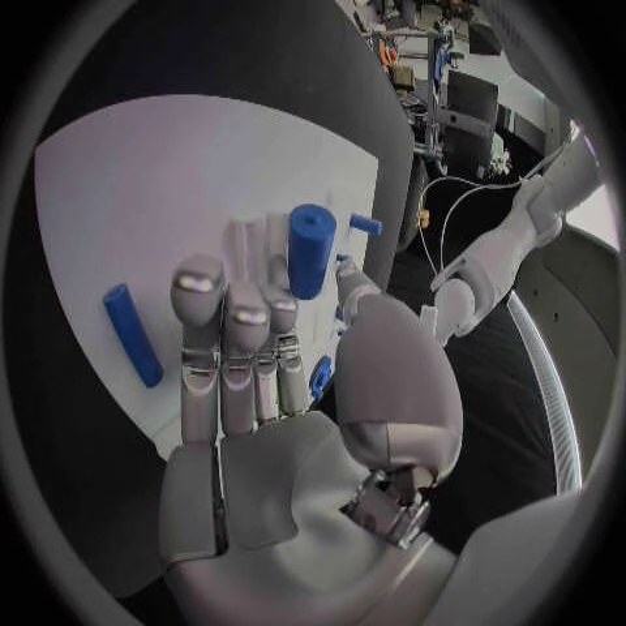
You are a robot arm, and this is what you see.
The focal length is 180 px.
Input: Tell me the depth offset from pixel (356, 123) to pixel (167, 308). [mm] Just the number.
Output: -85
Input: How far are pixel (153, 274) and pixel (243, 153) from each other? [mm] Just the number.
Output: 81
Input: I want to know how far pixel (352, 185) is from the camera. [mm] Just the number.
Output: 208
